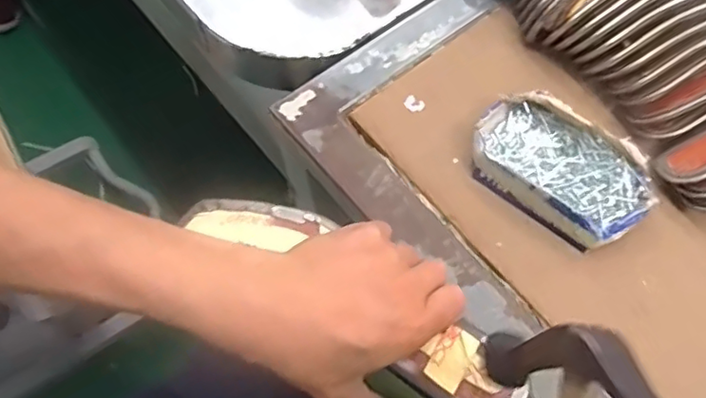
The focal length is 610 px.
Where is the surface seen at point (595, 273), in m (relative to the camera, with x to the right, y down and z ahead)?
(0.171, 0.052, 0.420)

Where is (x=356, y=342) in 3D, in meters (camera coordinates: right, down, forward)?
(0.003, 0.072, 0.316)

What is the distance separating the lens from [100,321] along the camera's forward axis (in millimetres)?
1082

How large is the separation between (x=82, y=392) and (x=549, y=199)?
0.956 meters

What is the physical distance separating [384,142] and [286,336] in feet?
0.681

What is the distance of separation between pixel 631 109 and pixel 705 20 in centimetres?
9.0

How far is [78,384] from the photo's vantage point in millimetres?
1092

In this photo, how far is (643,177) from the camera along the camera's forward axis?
42.3cm

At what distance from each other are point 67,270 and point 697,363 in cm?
38.1

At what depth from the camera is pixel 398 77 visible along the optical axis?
1.624 feet

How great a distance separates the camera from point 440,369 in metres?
0.349

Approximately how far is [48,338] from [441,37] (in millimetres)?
857

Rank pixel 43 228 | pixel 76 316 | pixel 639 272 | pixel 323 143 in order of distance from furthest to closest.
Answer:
pixel 76 316 → pixel 323 143 → pixel 639 272 → pixel 43 228

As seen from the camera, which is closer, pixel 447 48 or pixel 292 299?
pixel 292 299

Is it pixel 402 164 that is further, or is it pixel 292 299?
pixel 402 164

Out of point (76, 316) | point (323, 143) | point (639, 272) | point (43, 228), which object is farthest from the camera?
point (76, 316)

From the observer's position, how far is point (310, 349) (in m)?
0.314

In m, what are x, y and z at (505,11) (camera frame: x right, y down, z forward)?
(0.132, -0.163, 0.515)

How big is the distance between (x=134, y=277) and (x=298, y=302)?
0.249 feet

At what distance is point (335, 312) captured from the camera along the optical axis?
1.031ft

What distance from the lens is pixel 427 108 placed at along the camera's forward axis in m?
0.479

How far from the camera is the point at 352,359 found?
0.322m

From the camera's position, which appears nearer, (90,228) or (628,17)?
(90,228)
